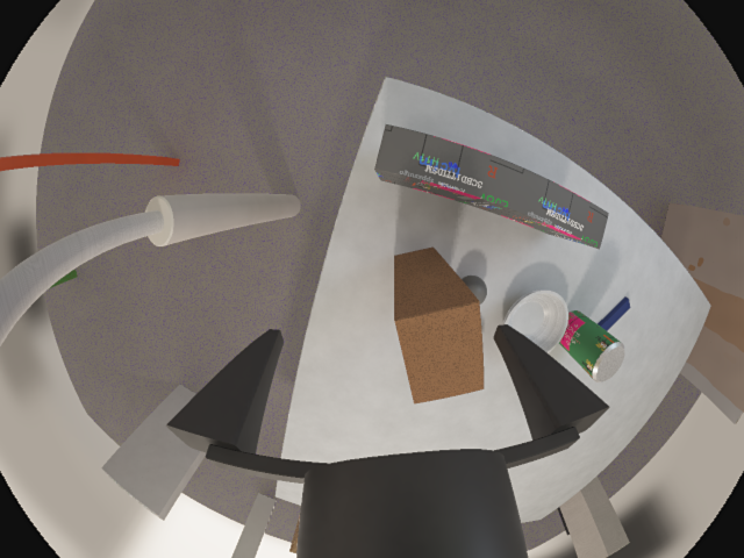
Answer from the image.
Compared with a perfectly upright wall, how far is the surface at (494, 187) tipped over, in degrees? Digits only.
90

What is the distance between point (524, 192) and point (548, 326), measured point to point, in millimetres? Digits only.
255

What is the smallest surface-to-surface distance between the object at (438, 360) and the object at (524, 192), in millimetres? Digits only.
67

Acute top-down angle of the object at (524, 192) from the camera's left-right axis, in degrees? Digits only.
13

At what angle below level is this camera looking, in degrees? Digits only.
73

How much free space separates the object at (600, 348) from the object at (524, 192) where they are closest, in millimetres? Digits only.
140

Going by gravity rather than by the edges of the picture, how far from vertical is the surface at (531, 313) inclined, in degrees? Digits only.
90

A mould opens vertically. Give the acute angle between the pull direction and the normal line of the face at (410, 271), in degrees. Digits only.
90

